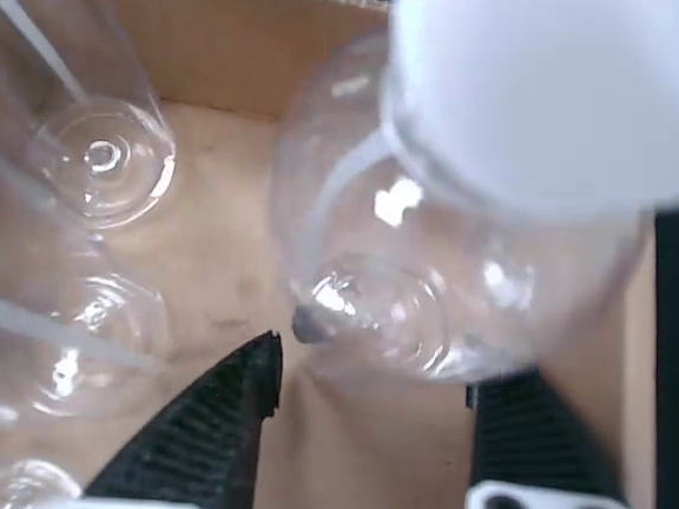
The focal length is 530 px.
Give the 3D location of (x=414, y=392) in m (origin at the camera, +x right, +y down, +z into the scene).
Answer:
(0.019, 0.035, 0.134)

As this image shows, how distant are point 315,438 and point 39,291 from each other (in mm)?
78

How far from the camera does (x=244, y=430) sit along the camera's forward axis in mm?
92

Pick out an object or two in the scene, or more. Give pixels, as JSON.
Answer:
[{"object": "cardboard box", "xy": [245, 43]}, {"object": "bottle", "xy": [445, 268]}]

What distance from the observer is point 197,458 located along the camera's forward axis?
85 mm

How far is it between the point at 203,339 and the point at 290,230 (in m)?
0.036

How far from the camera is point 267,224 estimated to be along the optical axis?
0.142m

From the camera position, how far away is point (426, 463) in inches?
5.15

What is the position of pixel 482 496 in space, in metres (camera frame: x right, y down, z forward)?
(0.020, 0.035, 0.077)

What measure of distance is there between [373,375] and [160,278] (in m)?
0.059

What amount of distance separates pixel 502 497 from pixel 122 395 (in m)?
0.094

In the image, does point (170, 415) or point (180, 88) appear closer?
point (170, 415)

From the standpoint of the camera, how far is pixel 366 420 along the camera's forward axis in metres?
0.132

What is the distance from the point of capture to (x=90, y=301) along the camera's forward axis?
0.136m

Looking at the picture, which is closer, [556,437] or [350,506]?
[556,437]

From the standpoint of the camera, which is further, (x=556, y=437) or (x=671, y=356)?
(x=671, y=356)

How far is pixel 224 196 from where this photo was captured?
0.143 metres

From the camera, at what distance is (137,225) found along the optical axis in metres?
0.140
